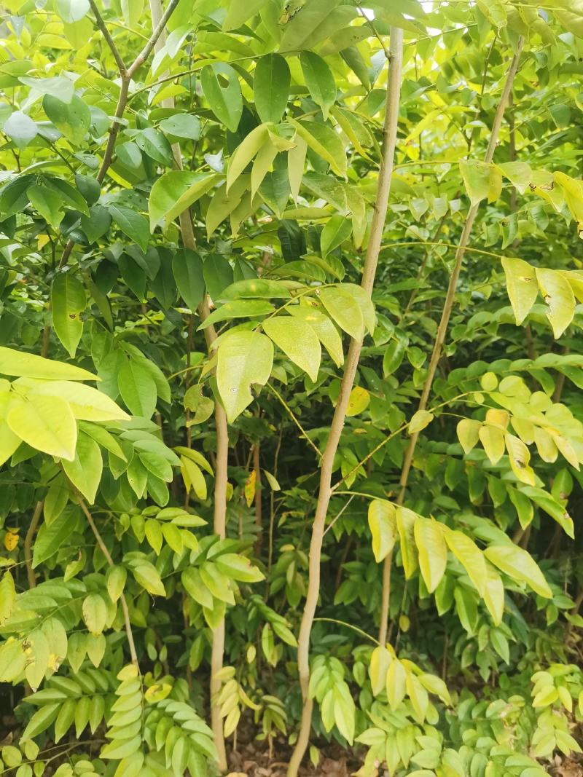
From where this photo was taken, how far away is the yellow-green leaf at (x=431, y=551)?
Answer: The camera is 29.2 in from the yellow-green leaf at (x=431, y=551).
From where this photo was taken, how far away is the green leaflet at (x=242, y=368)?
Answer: The camera is 21.9 in from the green leaflet at (x=242, y=368).
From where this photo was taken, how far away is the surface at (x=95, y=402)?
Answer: The camera is 18.6 in from the surface at (x=95, y=402).
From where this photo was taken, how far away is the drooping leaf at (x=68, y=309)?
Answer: The camera is 27.0 in from the drooping leaf at (x=68, y=309).
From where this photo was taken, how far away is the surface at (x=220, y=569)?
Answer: The camera is 34.2 in from the surface at (x=220, y=569).
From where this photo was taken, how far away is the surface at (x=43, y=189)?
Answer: The camera is 24.7 in from the surface at (x=43, y=189).
